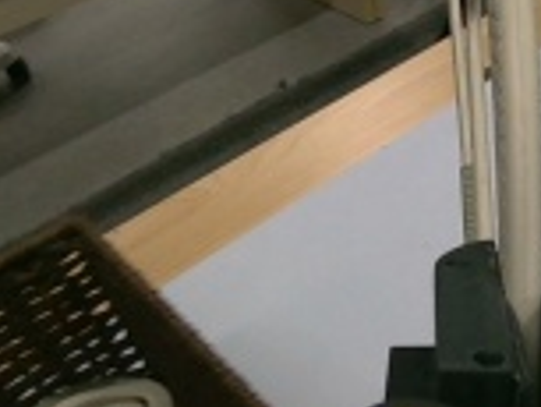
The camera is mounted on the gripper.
**Question:** how far away is pixel <259, 387> from the camera in this shot
(Unit: m) Use a full sentence.
**Answer:** The picture puts pixel <259, 387> at a depth of 0.415 m.

**Question:** how far away is pixel <132, 54> from the camera in this shot
(Unit: m) Use a full sentence.
**Answer:** The picture puts pixel <132, 54> at a depth of 1.952 m.

**Question:** how far away is pixel <86, 168> from the camera in this shot
(Unit: m) Use a full sentence.
**Answer:** The picture puts pixel <86, 168> at a depth of 1.639 m.

**Question:** how far away is pixel <129, 182> from the camera in this shot
(Unit: m) Use a full sentence.
**Answer:** The picture puts pixel <129, 182> at a depth of 1.574 m.

**Question:** how far away is pixel <450, 100> from the camera in this shot
(Unit: m) Use a full sentence.
**Answer:** The picture puts pixel <450, 100> at a depth of 0.601 m.

